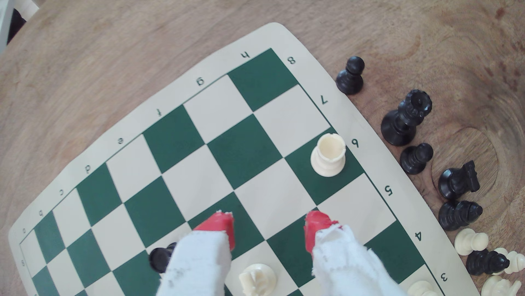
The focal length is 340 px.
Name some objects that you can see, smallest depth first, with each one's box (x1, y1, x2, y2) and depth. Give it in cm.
1. black chess pawn: [148, 242, 177, 273], 17.3 cm
2. black chess pawn: [466, 249, 510, 275], 17.6 cm
3. white chess pawn: [454, 228, 488, 256], 17.8 cm
4. black chess pawn: [438, 200, 483, 231], 18.4 cm
5. black chess pawn: [438, 160, 480, 200], 18.5 cm
6. white chess pawn: [311, 133, 346, 177], 18.9 cm
7. black chess pawn: [400, 143, 433, 175], 19.7 cm
8. black chess pawn: [381, 89, 432, 146], 19.9 cm
9. black chess pawn: [336, 56, 365, 95], 21.4 cm
10. green and white chessboard: [9, 23, 479, 296], 22.2 cm

